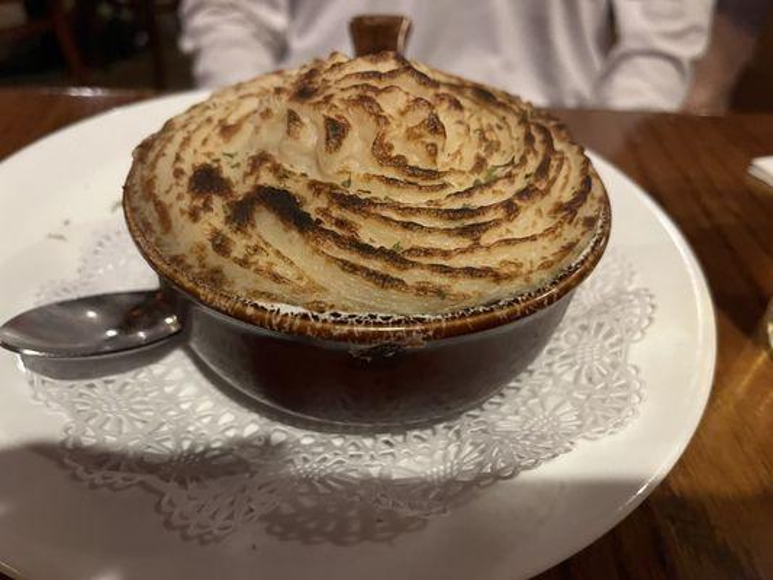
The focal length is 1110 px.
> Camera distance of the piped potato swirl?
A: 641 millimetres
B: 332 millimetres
B
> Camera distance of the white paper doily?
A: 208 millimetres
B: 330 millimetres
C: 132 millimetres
B
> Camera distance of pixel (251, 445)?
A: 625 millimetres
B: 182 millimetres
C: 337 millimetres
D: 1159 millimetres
C
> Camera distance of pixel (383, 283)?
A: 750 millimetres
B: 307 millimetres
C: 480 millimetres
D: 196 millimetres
B
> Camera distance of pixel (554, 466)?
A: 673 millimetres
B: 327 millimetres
B
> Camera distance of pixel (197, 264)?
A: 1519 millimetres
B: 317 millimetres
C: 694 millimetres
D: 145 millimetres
B
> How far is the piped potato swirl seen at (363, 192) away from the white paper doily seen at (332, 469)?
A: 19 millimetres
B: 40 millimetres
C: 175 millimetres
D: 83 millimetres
D
